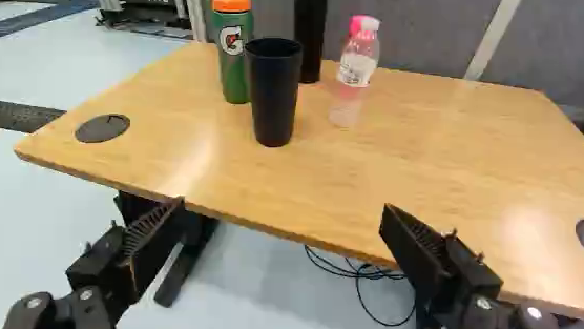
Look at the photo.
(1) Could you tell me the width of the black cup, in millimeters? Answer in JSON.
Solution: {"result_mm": 72}
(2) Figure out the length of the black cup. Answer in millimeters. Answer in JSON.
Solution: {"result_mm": 181}
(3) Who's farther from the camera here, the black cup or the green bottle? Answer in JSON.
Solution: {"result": "green bottle"}
